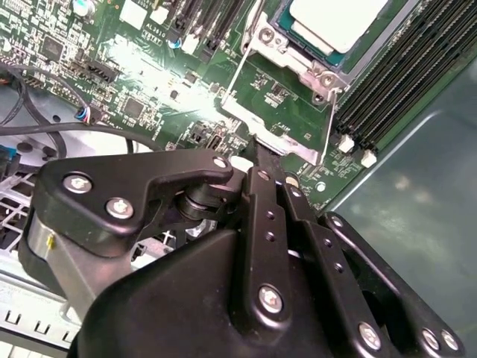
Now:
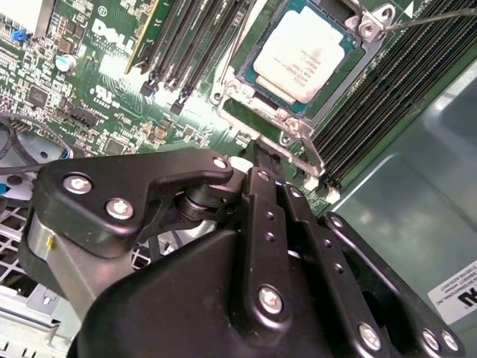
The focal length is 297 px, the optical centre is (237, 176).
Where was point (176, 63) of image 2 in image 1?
[204, 9]
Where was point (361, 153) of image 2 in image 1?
[399, 112]
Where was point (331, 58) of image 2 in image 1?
[375, 0]
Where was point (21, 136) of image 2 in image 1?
[32, 96]
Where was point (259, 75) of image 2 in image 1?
[295, 21]
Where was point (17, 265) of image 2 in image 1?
hidden
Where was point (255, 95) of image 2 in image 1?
[289, 45]
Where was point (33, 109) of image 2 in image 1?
[47, 63]
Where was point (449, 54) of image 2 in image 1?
out of view
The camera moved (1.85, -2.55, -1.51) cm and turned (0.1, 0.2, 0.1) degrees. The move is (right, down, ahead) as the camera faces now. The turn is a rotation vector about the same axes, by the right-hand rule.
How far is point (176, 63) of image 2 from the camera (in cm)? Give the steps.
In image 1: (204, 9)
Lens distortion: small
Without the rotation = (204, 9) rotated by (-0.1, -0.2, -0.1) degrees = (203, 10)
Shift in y = 10 − 63 = -53 px
Pixels from centre = 10 − 176 = -166 px
Depth = (focal length × move down − pixels from centre × move ahead) / shift = (297 × (-2.55) − (-166) × (-1.51)) / (-53) = (-757.35 − 250.66) / (-53) = -1008.01 / (-53) = 19.0 cm
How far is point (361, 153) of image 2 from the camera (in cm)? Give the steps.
In image 1: (399, 112)
Lens distortion: small
Without the rotation = (399, 112) rotated by (-0.1, -0.2, -0.1) degrees = (397, 112)
Shift in y = 112 − 153 = -41 px
Pixels from centre = 112 − 176 = -64 px
Depth = (focal length × move down − pixels from centre × move ahead) / shift = (297 × (-2.55) − (-64) × (-1.51)) / (-41) = (-757.35 − 96.64) / (-41) = -853.99 / (-41) = 20.8 cm
